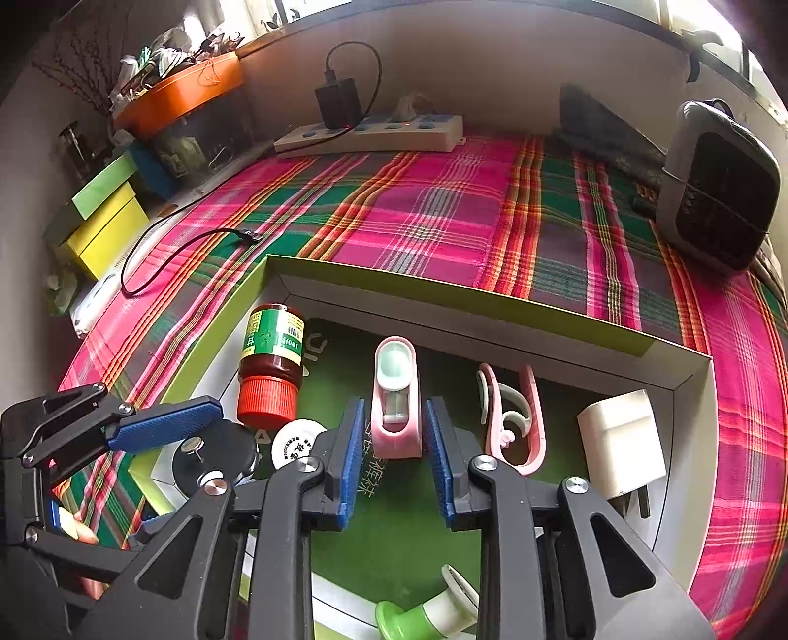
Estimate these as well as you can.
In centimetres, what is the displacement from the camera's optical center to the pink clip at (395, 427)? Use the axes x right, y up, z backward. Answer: [0.1, -3.6, -10.9]
